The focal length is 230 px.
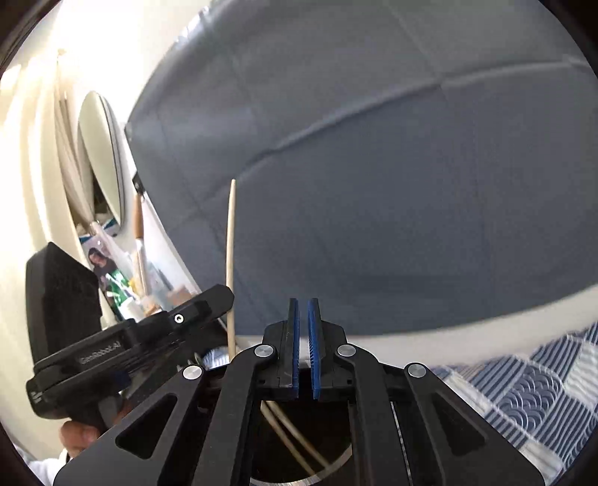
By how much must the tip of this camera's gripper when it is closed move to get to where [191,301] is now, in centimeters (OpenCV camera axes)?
(-6.8, -0.3, 0.2)

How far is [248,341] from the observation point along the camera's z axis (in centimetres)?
53.6

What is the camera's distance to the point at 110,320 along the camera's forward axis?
30.02 inches

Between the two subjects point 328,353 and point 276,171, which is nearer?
point 328,353

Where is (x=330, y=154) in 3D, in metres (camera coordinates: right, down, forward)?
(0.036, -0.103, 0.236)

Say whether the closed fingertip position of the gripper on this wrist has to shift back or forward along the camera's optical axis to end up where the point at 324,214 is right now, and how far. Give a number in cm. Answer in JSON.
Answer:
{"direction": "forward", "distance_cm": 14.7}

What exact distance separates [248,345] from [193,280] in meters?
0.214

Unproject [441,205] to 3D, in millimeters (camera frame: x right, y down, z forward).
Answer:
(151, -45, 204)

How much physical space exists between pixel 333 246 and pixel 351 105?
17.1cm

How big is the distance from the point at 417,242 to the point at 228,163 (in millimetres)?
272

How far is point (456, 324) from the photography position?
0.853 feet

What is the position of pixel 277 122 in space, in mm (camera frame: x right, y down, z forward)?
(-25, -149, 243)

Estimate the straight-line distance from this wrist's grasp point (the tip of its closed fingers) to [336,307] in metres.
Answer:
0.230

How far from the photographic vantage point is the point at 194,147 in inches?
12.77

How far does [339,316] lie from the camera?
13.84 inches

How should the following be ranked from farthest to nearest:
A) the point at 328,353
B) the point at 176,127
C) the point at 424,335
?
the point at 176,127 → the point at 424,335 → the point at 328,353

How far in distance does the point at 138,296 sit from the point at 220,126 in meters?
0.701

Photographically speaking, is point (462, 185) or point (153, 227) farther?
point (153, 227)

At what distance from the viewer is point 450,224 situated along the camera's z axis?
0.683ft

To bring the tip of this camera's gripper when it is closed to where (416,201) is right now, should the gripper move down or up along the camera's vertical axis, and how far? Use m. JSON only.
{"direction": "up", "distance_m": 0.086}

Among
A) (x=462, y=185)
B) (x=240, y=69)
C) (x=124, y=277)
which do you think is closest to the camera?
(x=462, y=185)

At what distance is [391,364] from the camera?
11.10 inches

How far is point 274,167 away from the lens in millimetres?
275

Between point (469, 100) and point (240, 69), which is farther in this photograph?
point (240, 69)

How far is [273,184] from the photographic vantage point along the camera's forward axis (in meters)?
0.288

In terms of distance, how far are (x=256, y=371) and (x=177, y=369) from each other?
0.519 m

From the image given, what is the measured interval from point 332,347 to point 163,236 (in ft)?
1.837
